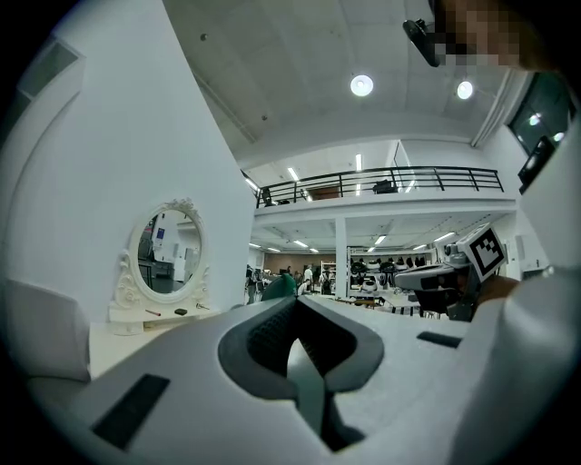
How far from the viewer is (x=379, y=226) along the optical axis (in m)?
3.897

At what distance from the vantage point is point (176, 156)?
73.1 centimetres

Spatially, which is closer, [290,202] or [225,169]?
[225,169]

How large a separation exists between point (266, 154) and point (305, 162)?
1.828m

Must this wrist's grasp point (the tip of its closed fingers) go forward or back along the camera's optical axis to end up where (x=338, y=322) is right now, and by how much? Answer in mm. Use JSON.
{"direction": "back", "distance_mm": 48}

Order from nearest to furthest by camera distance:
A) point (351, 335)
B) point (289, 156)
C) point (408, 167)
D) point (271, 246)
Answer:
point (351, 335) → point (408, 167) → point (289, 156) → point (271, 246)

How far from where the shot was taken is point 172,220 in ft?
2.533

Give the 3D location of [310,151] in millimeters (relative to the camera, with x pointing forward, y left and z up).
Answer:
(4201, -604, 2643)

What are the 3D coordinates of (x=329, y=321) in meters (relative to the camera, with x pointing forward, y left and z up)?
(0.066, -0.021, -0.051)

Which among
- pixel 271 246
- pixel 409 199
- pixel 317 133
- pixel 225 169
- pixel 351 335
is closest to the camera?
pixel 351 335

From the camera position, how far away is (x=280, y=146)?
14.293 feet

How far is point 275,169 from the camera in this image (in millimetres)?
5982

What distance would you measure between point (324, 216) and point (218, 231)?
2489 mm

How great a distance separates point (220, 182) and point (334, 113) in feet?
14.178

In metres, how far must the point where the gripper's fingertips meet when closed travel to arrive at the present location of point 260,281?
4.572

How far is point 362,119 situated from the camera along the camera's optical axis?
123.89 inches

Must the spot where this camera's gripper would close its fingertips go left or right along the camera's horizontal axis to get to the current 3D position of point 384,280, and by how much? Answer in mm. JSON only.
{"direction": "right", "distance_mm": 1937}

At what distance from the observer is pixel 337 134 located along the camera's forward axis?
11.804 feet

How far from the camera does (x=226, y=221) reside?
1210 mm

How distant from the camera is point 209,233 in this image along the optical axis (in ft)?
3.366

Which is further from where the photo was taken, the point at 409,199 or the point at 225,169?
the point at 409,199

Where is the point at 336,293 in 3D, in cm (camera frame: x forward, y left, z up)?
(260.1, -91.5, -132.3)

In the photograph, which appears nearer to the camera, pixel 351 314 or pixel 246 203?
pixel 351 314

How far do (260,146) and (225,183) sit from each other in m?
4.398

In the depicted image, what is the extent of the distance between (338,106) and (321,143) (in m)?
1.284

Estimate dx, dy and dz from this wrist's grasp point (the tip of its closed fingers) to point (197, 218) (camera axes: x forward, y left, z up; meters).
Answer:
(0.797, 0.718, 0.139)

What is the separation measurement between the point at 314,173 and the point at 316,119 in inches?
106.82
